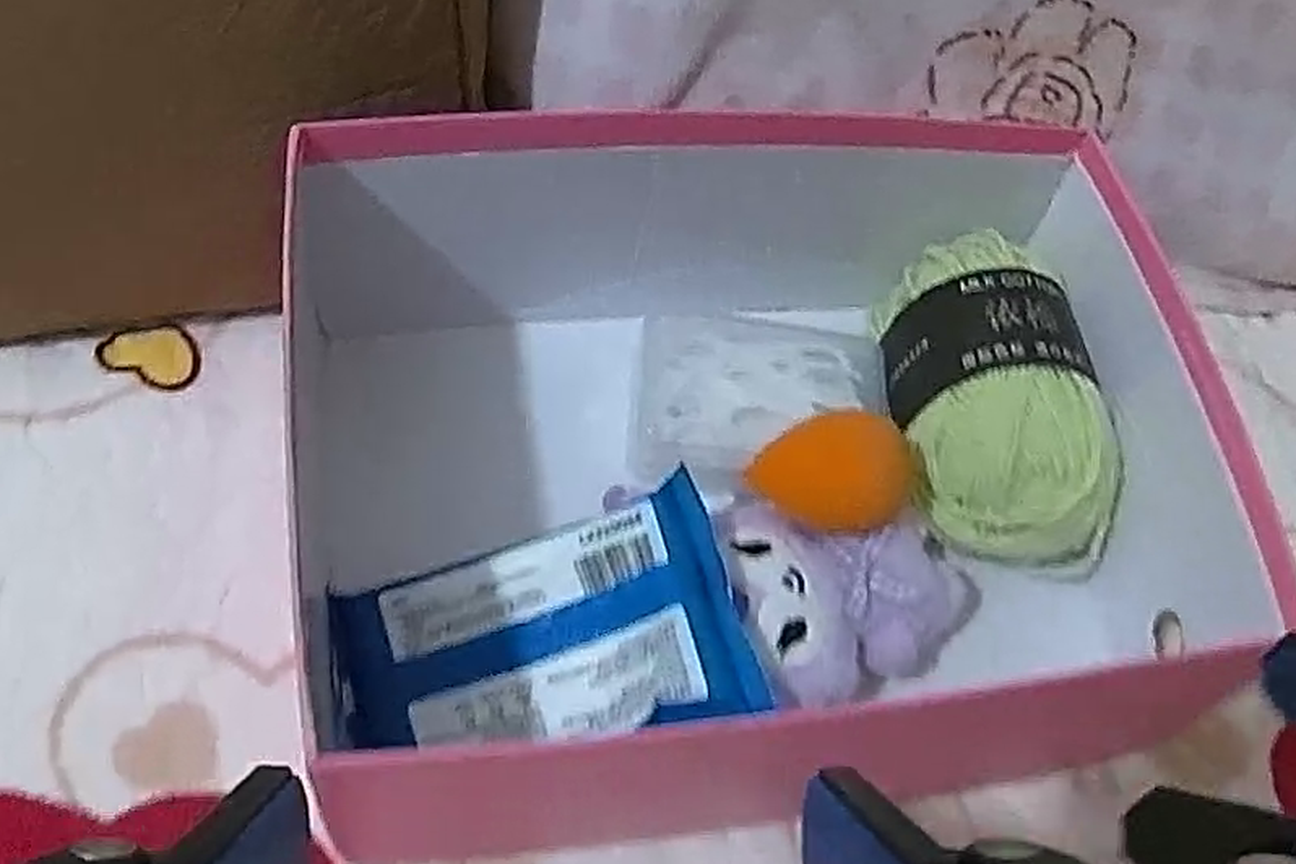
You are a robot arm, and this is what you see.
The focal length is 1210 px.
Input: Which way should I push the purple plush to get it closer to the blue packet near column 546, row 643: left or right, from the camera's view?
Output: Left
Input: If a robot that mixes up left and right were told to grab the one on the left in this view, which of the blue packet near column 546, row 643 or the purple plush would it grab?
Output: The purple plush
